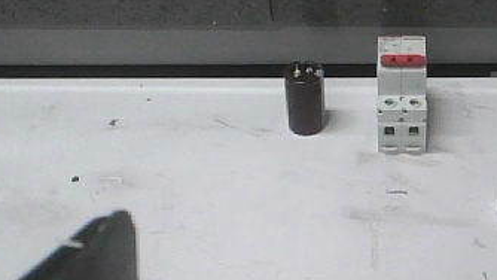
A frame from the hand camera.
Prompt: Would sliding the dark cylinder at <302, 73> a little leftward in the image bring it nearer to the breaker?
Response: No.

Prompt: With columns numbered from the right edge, is the column shift that would bring the breaker to the centre positive or negative?
Response: Positive.

